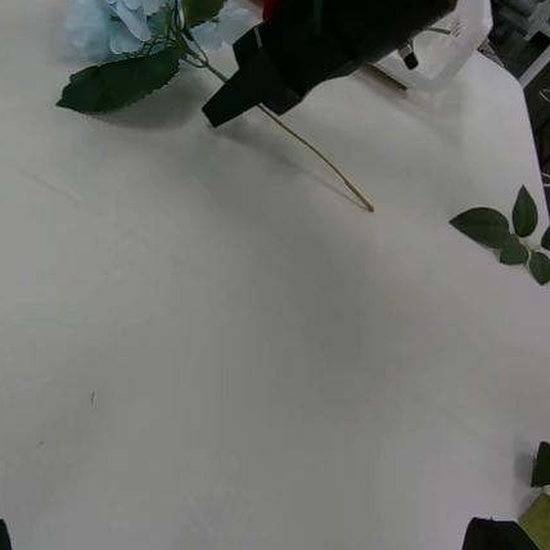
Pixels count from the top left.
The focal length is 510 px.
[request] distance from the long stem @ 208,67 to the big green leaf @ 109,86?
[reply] roughly 0.129 m
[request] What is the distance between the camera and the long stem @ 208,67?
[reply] roughly 0.488 m
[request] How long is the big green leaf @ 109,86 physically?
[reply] roughly 0.094 m
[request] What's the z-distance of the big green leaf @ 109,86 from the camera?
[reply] roughly 0.396 m
